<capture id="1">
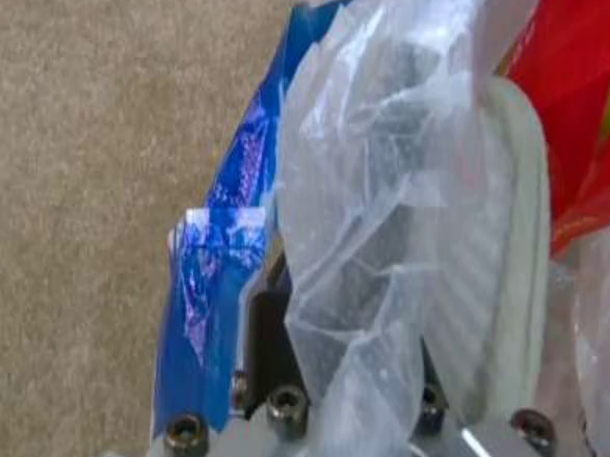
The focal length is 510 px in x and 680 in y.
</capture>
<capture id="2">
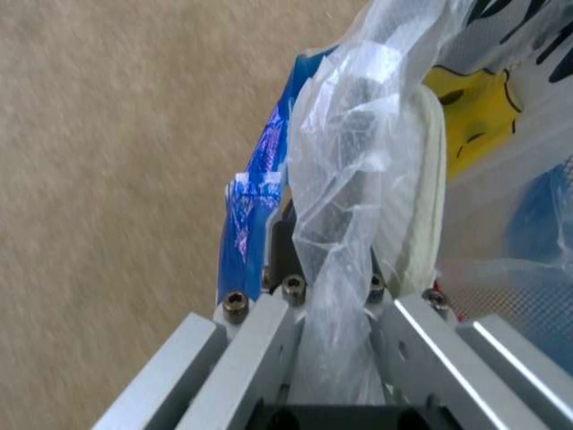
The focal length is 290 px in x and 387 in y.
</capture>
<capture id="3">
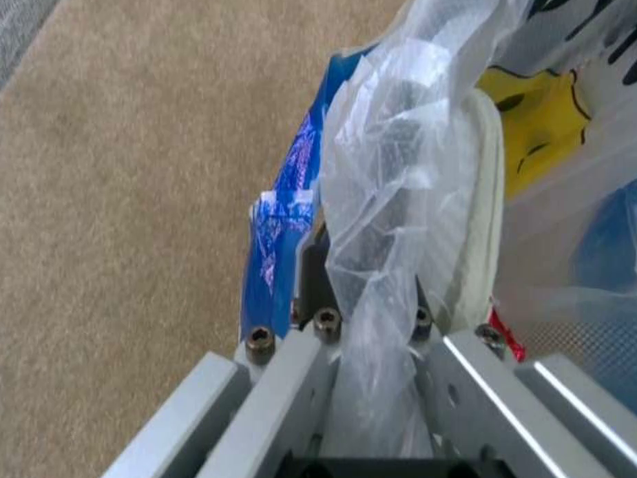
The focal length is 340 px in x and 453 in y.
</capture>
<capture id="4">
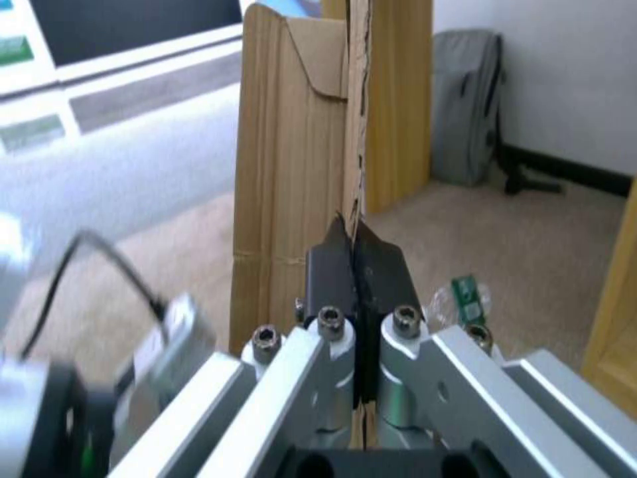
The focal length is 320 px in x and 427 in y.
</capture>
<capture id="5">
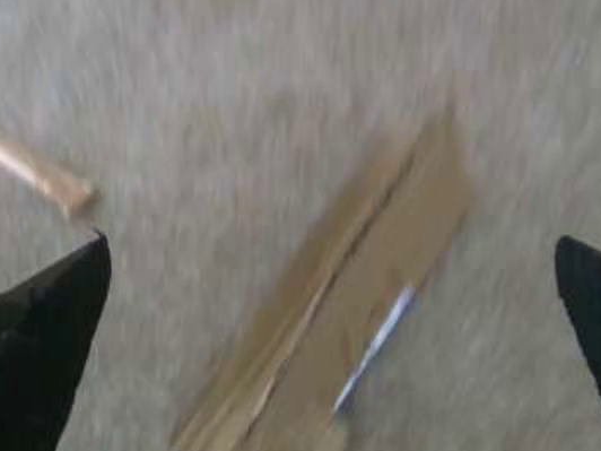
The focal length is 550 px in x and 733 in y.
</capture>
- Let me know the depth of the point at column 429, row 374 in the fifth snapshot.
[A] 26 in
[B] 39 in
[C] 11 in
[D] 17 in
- [C] 11 in
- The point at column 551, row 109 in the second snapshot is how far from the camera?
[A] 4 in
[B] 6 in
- [B] 6 in
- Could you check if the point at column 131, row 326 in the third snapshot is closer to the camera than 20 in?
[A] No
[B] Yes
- [B] Yes
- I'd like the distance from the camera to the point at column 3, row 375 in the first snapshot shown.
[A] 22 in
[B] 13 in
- [B] 13 in
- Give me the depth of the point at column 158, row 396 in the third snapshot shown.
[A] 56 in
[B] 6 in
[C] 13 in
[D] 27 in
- [C] 13 in
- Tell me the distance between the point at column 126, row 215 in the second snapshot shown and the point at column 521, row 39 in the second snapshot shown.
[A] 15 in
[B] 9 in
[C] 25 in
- [A] 15 in
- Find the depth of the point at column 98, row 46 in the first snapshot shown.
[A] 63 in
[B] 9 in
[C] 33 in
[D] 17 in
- [D] 17 in
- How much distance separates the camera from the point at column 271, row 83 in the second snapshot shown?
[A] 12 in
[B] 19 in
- [B] 19 in
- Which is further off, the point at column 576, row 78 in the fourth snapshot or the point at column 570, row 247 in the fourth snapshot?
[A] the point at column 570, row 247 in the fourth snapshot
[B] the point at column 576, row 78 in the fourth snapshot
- [B] the point at column 576, row 78 in the fourth snapshot
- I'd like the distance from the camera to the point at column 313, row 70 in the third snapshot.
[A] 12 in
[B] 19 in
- [B] 19 in
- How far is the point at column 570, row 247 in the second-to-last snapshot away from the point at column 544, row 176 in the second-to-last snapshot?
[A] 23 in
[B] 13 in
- [B] 13 in
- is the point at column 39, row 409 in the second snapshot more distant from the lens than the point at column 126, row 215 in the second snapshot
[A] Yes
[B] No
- [B] No
